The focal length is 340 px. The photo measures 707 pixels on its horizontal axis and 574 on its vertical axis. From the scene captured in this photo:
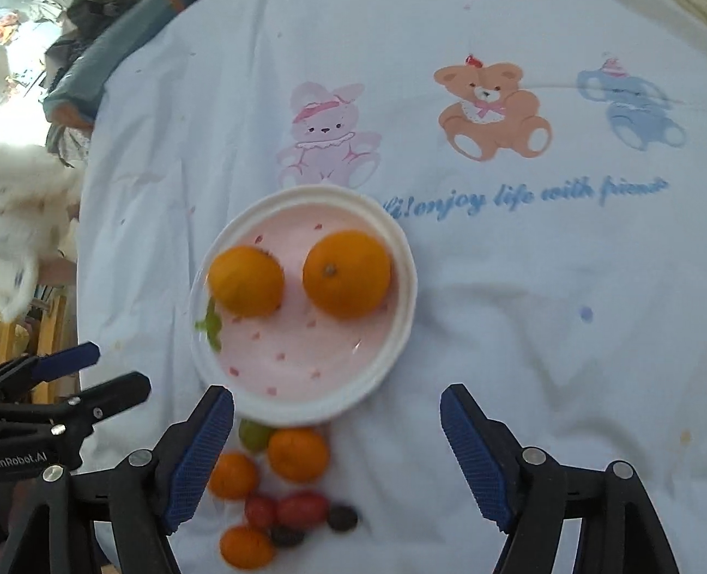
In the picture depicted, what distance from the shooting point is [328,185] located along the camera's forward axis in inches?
10.87

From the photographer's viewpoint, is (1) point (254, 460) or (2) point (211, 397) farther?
(1) point (254, 460)

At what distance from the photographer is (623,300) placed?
0.181m

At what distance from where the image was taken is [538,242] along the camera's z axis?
217 millimetres

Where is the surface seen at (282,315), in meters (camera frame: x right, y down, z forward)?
(-0.060, 0.023, 0.278)

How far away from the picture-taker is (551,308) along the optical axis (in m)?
0.200

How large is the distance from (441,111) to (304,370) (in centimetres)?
26.0

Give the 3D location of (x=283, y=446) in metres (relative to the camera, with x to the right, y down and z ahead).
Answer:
(-0.048, 0.111, 0.212)

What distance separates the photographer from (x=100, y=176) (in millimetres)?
368

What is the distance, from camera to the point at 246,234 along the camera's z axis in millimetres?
298

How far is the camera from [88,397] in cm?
12.0

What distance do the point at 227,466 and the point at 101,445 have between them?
189 millimetres

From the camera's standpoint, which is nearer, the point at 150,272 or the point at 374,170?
the point at 374,170

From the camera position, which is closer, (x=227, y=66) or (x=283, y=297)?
(x=283, y=297)

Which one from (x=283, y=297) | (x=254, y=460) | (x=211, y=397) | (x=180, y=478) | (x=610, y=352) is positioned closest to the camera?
(x=180, y=478)

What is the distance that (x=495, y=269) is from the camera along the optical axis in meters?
0.223

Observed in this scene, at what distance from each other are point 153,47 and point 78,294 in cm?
45.3

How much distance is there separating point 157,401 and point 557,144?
16.94 inches

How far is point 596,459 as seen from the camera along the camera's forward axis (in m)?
0.158

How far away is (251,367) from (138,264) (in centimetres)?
19.5

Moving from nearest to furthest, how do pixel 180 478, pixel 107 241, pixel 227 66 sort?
pixel 180 478, pixel 107 241, pixel 227 66

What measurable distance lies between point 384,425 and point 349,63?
38.2cm

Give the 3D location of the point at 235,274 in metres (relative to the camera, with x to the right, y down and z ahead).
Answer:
(-0.087, -0.010, 0.237)
